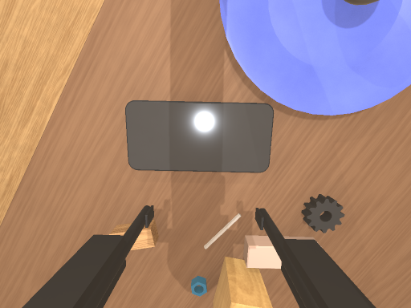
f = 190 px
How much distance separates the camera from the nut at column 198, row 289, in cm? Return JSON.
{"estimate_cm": 24.9}
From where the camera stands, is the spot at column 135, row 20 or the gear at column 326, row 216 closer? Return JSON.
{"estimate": "spot at column 135, row 20"}
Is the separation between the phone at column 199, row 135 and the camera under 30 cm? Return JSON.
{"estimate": true}
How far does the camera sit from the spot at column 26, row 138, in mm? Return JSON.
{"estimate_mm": 1137}
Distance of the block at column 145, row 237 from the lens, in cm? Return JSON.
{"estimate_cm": 21.8}
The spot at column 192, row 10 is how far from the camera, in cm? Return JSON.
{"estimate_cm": 19.1}
